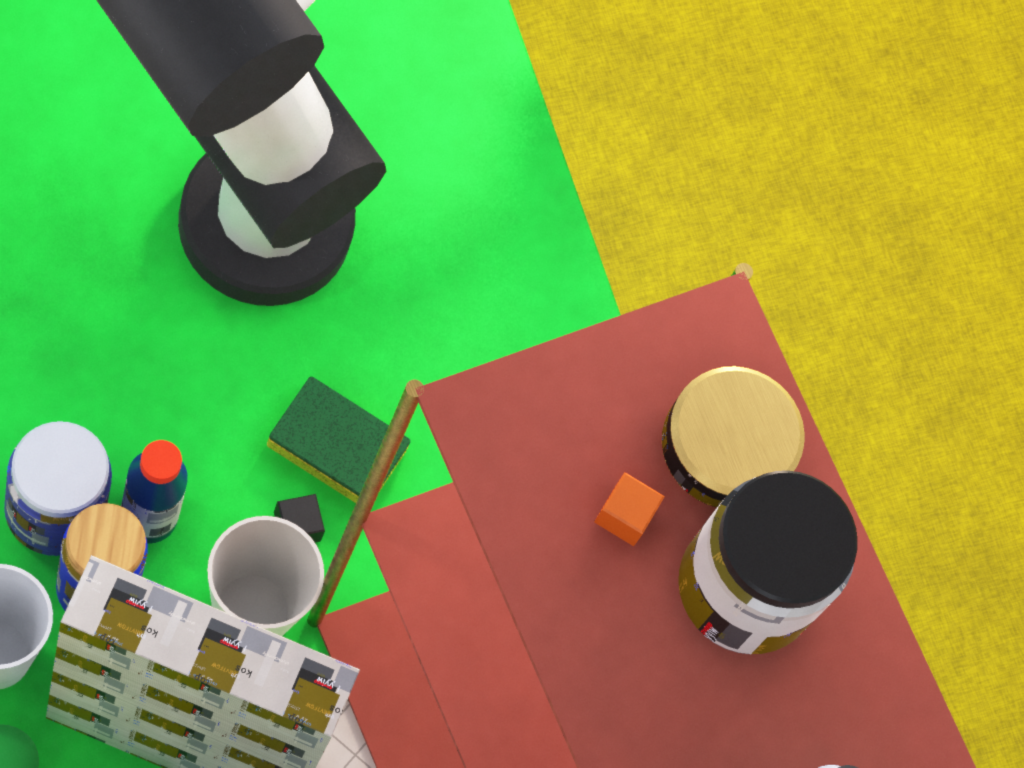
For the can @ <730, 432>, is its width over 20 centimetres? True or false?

False

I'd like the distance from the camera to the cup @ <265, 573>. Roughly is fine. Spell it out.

Two hundred fifty-one centimetres

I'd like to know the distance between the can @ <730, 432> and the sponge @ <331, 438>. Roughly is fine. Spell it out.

Sixty-one centimetres

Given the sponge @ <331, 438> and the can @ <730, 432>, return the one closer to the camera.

The can

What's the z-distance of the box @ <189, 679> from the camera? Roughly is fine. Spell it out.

Two hundred twenty centimetres

